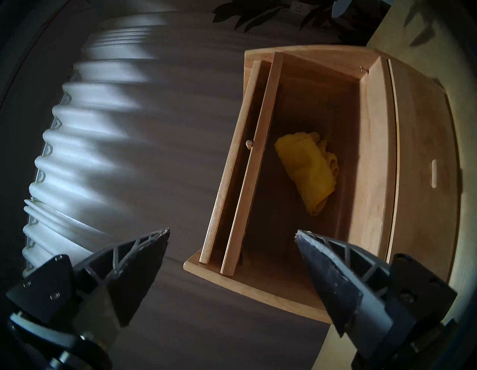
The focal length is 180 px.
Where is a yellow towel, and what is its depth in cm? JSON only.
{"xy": [312, 167], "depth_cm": 34.0}
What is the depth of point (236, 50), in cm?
121.5
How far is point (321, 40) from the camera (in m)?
1.198
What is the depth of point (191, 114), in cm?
117.6
